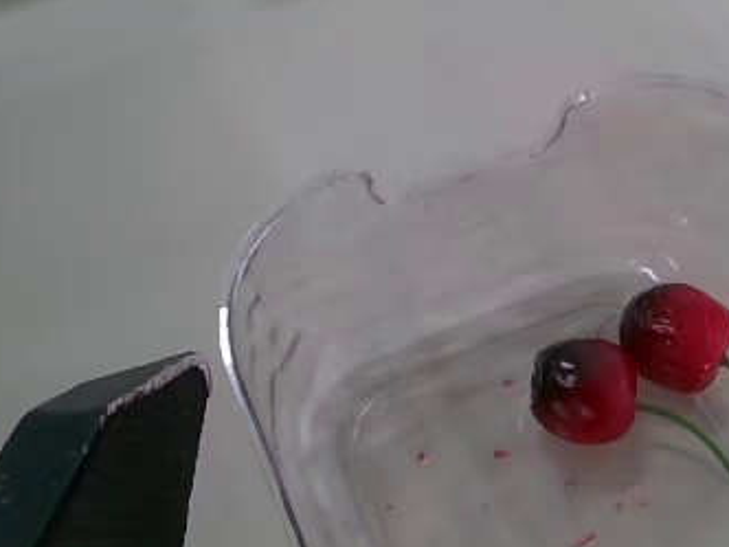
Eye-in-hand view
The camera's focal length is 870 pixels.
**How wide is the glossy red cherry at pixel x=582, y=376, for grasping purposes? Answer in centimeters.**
2.8

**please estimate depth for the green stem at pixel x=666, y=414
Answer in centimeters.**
25.1

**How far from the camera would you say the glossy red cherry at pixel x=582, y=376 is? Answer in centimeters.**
23.7

